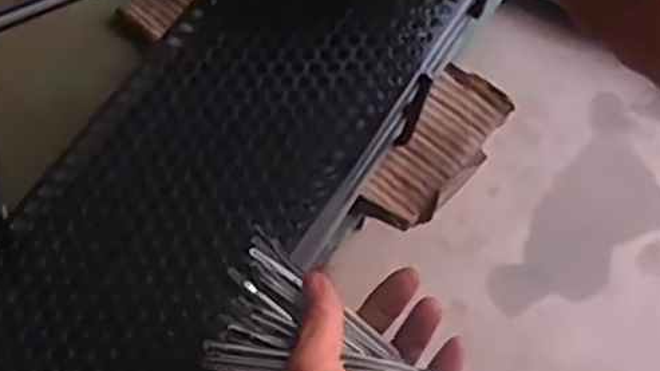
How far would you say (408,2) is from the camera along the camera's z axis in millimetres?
478

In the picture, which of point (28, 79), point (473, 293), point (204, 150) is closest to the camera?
point (204, 150)

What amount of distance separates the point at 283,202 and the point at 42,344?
146 mm

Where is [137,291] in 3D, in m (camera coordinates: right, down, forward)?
(-0.098, 0.054, 0.390)

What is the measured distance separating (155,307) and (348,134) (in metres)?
0.149

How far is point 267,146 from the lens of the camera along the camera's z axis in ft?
1.412

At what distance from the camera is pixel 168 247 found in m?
0.402

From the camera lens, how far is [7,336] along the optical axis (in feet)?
1.230

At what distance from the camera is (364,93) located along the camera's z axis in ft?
1.509

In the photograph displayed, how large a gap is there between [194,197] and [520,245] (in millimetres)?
814

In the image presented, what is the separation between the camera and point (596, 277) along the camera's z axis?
1164 mm

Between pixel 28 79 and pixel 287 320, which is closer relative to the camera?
pixel 287 320

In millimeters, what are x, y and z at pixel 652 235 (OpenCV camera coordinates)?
(477, 74, 1207)

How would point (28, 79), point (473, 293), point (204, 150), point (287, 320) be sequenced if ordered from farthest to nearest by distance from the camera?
point (473, 293) > point (28, 79) > point (204, 150) > point (287, 320)

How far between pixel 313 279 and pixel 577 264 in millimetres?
869

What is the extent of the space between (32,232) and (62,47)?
0.195m

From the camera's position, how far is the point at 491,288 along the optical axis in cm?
111.6

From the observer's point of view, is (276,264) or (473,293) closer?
(276,264)

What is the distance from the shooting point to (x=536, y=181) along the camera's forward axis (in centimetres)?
118.6

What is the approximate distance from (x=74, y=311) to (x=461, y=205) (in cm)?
81.4

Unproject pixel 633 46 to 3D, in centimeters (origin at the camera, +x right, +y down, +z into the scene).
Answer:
(13.9, -6.4, 37.5)

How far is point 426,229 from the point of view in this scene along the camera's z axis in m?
1.103

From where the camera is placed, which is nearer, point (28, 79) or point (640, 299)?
point (28, 79)
